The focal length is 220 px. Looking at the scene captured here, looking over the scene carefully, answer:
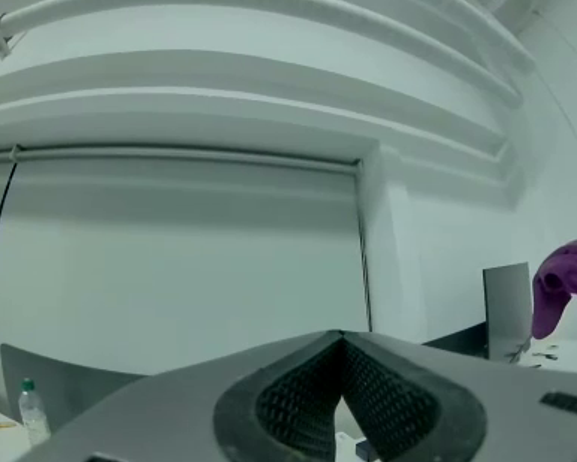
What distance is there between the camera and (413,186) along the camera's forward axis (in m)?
0.840

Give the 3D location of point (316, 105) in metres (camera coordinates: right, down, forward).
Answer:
(0.098, -0.526, 0.863)

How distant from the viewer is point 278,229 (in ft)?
2.955

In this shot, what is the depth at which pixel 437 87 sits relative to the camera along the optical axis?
89.8 cm

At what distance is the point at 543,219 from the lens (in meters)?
0.779

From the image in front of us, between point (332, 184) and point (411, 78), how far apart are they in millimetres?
687

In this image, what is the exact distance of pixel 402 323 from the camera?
655 millimetres

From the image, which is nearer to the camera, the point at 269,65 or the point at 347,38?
the point at 269,65

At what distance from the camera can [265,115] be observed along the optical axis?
78.1 cm

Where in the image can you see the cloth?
(565, 283)

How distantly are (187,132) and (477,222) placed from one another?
54.29 inches

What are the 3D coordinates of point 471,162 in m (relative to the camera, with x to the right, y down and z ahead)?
(1.033, -0.402, 0.982)

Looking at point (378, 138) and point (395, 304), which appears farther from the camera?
point (378, 138)

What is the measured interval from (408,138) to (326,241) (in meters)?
0.632

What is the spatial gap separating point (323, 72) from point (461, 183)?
86.0 cm

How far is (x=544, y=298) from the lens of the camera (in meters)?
0.164

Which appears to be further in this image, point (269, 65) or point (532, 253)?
point (532, 253)

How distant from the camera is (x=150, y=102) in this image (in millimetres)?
727
